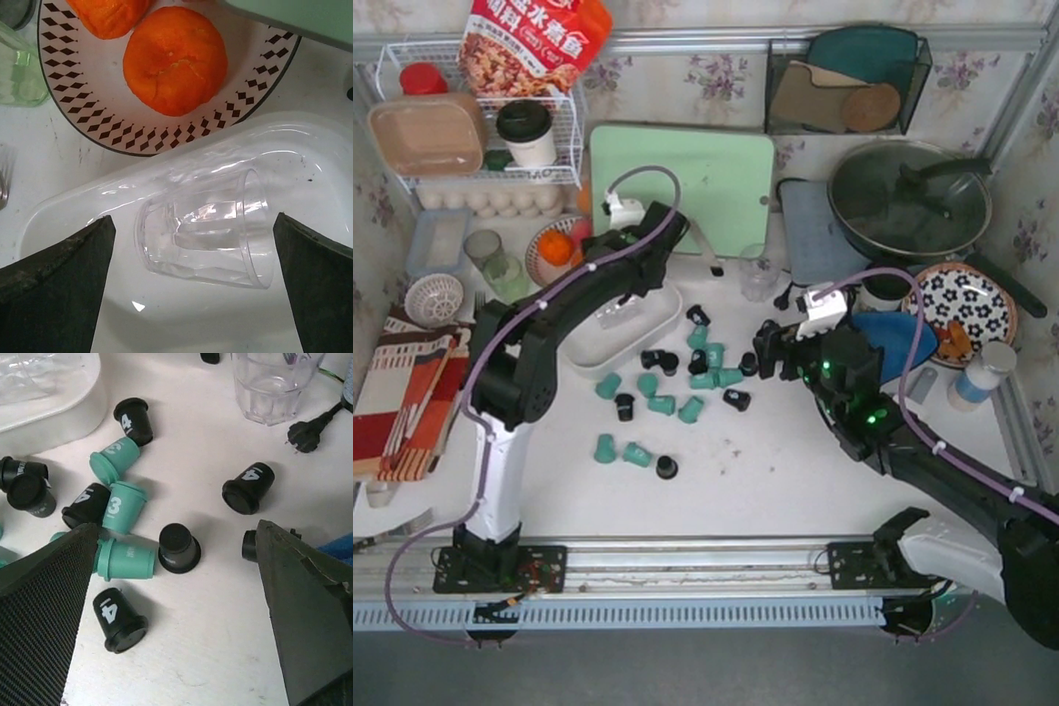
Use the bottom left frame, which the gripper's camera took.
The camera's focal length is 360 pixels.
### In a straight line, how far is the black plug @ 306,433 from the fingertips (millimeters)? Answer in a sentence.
The straight-line distance between the gripper tips and the black plug @ 306,433 is 224 mm.

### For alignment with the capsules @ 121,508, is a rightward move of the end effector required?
no

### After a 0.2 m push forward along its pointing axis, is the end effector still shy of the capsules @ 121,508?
no

